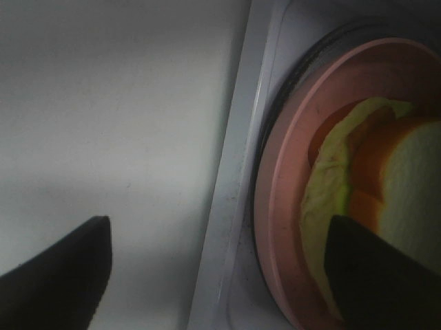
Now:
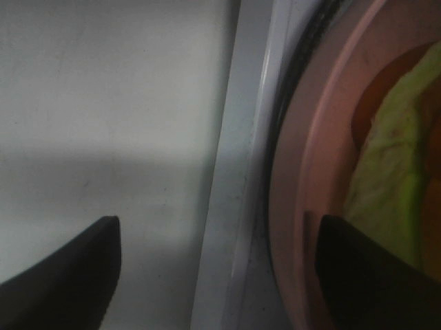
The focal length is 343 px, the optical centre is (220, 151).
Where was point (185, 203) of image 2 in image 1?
[195, 210]
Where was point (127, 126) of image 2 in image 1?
[159, 152]
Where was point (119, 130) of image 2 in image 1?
[154, 155]
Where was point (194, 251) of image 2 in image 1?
[199, 246]
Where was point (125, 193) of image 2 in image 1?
[154, 200]
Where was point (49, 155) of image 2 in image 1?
[107, 170]
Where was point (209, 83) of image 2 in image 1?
[217, 124]
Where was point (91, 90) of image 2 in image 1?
[138, 127]
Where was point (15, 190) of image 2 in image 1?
[83, 193]
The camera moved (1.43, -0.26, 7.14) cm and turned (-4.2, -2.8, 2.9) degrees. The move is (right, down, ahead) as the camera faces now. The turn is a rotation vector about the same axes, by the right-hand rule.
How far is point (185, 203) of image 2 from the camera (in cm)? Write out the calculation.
In image 1: (195, 210)
Lens distortion: small
Corrected for the turn = (195, 210) rotated by (4.2, 2.8, -2.9) degrees = (214, 185)
Shift in x = 214 - 185 = 29 px
Pixels from centre = 214 - 220 = -6 px
Depth = (focal length * move right - pixels from centre * move ahead) / shift = (343 * 1.43 - (-6) * 7.14) / 29 = (490.49 - (-42.84)) / 29 = 533.33 / 29 = 18.4 cm
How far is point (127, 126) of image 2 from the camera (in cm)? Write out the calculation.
In image 1: (159, 152)
Lens distortion: small
Corrected for the turn = (159, 152) rotated by (4.2, 2.8, -2.9) degrees = (176, 130)
Shift in x = 176 - 127 = 49 px
Pixels from centre = 176 - 220 = -44 px
Depth = (focal length * move right - pixels from centre * move ahead) / shift = (343 * 1.43 - (-44) * 7.14) / 49 = (490.49 - (-314.16)) / 49 = 804.65 / 49 = 16.4 cm
